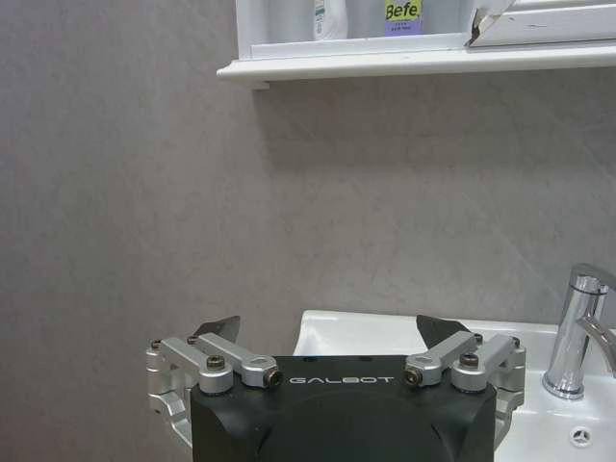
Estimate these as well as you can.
the point at (557, 13) observed depth	15.1 inches
nearer to lens (the point at (384, 91) / the point at (246, 235))	the point at (384, 91)
measured distance the point at (246, 235) to the point at (384, 91)	12.4 inches
range to the point at (585, 189)	20.7 inches
distance from camera to the point at (82, 423)	32.7 inches
